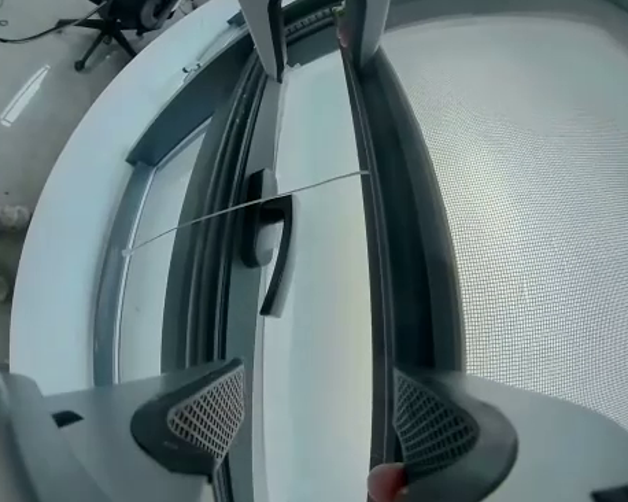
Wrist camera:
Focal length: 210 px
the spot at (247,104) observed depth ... 26.9 centimeters
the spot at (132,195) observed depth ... 60.4 centimeters
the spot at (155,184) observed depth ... 63.8 centimeters
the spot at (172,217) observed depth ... 51.4 centimeters
